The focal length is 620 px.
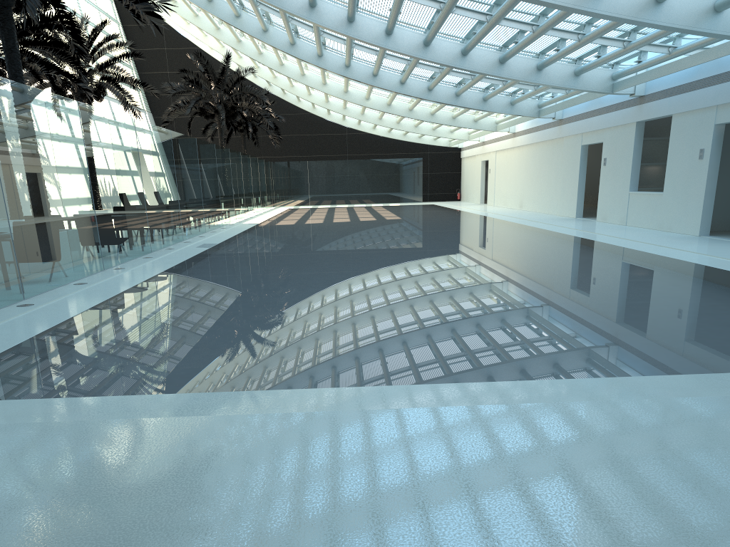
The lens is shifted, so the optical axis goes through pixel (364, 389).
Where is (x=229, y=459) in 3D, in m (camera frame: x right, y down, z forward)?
(-0.69, 0.36, 3.14)

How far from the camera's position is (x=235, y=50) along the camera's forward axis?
97.4ft

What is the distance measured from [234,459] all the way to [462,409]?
140 centimetres

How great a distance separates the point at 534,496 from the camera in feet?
8.82

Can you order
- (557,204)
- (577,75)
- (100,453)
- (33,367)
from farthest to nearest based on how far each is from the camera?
(557,204) → (577,75) → (33,367) → (100,453)

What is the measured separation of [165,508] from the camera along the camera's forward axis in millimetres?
2678

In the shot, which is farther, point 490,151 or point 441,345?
point 490,151

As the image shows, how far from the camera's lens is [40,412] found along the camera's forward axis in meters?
3.96

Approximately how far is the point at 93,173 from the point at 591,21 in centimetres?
997

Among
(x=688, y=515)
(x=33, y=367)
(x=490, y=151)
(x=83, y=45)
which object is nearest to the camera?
(x=688, y=515)

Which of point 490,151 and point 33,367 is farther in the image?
point 490,151

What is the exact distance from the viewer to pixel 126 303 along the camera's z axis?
779cm

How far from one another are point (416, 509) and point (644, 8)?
10.4 meters

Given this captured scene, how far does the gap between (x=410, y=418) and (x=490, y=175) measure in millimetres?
31084

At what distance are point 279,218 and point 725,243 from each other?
18.6 m

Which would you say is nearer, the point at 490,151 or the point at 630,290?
the point at 630,290

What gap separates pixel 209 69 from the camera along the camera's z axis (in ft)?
87.3

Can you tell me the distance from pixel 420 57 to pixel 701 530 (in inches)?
610

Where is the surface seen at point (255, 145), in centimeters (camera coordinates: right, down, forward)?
(-661, -1472, 3755)

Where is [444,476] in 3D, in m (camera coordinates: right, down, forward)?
(0.37, 0.41, 2.90)

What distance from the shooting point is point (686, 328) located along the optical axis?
5713 millimetres

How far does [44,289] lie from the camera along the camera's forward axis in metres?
8.46

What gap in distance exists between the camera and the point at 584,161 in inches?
791
